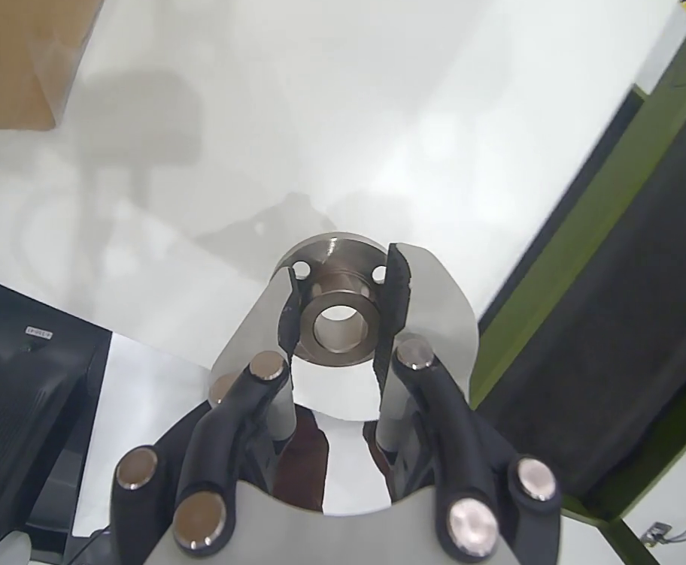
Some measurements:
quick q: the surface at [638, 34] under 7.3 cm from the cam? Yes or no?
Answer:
No
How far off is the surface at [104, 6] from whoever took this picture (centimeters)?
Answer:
~14.7 cm
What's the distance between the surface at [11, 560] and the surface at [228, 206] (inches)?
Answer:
~26.1 in
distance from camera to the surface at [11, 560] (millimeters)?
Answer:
~467 mm
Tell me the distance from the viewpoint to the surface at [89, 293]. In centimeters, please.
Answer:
~19.0 cm
